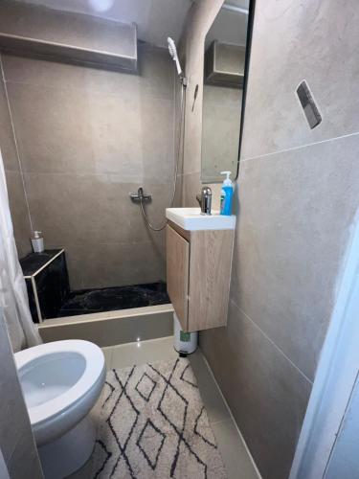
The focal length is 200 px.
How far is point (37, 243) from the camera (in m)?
1.767
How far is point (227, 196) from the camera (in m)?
0.919
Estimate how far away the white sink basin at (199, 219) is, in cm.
90.9
